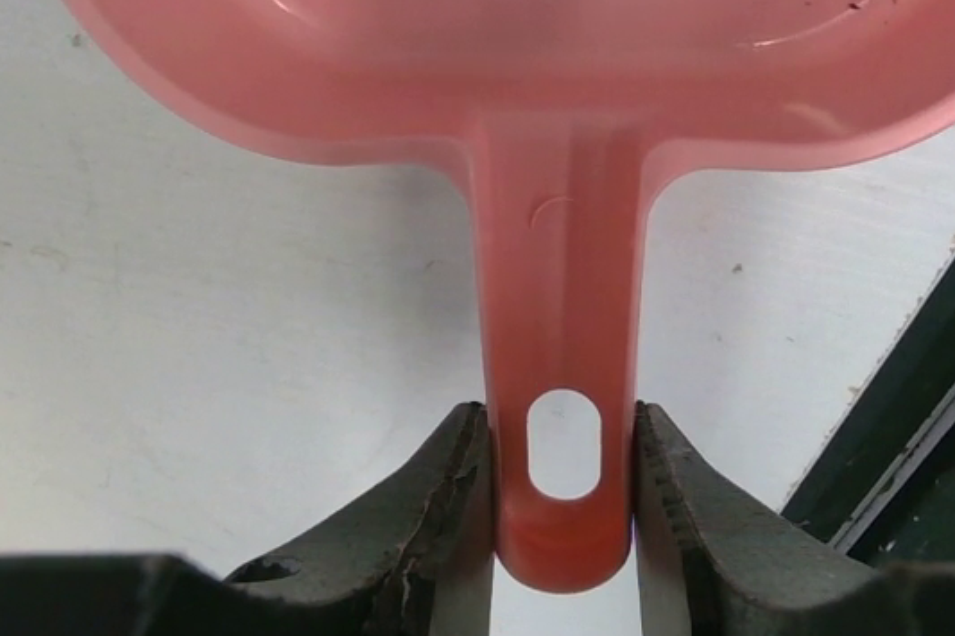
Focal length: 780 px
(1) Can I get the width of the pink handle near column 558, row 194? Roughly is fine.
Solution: about 2 cm
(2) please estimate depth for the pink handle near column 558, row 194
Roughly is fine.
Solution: about 11 cm
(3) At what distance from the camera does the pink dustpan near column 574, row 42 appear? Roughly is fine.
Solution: about 13 cm
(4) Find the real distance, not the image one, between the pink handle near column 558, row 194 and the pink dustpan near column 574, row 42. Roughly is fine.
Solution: about 3 cm
